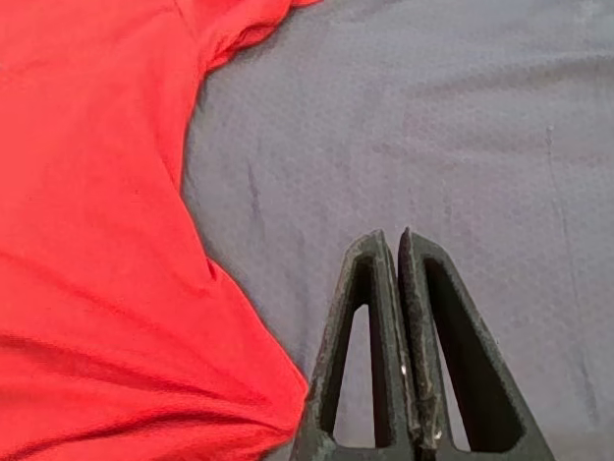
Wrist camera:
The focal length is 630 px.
pixel 186,259 or pixel 545,67 nearer to camera
=> pixel 186,259
For the log: distance between pixel 137,69 and pixel 263,205?
=> 145 mm
Please identify which of pixel 605,25 and pixel 263,205 is nearest the camera.
=> pixel 263,205
Could you estimate how far pixel 493,65 is from the camera?
=> 475 mm
Please determine how far apart pixel 186,259 and pixel 493,65 are.
=> 273 mm
Estimate the camera's range to pixel 137,69.
=> 460 mm
